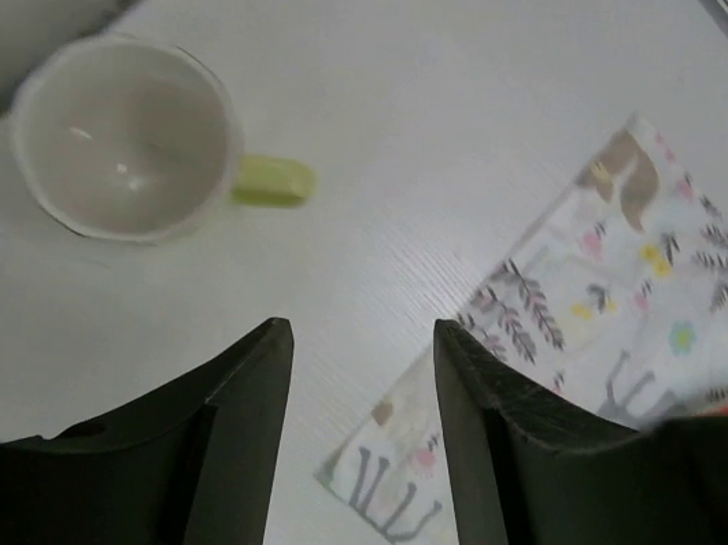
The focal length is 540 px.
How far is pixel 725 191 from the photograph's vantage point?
16.37 inches

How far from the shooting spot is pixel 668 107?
405mm

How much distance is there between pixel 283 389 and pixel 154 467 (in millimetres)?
77

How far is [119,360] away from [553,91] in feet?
1.107

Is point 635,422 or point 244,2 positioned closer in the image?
point 244,2

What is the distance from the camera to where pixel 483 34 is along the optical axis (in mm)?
369

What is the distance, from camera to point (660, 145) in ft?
1.318

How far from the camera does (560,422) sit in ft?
0.245

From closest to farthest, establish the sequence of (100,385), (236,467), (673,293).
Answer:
1. (236,467)
2. (100,385)
3. (673,293)

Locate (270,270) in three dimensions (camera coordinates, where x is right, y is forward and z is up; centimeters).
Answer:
(-5.7, 32.9, 0.1)

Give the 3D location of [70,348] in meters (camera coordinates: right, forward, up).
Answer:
(-0.163, 0.301, -0.042)

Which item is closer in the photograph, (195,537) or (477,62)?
(195,537)

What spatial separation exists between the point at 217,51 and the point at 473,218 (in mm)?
194

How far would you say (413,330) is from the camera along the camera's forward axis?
349 millimetres

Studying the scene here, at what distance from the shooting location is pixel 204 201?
0.702ft

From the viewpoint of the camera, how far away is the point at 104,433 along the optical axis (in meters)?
0.072

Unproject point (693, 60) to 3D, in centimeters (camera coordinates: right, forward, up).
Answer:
(26.1, 41.3, 16.8)

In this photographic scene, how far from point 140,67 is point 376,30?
186 millimetres

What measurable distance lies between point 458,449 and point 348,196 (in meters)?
0.255

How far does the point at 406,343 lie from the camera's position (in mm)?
348

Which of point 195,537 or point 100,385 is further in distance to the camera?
point 100,385

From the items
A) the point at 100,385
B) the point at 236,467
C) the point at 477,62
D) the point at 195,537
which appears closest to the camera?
the point at 195,537

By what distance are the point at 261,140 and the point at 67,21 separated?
12.8cm
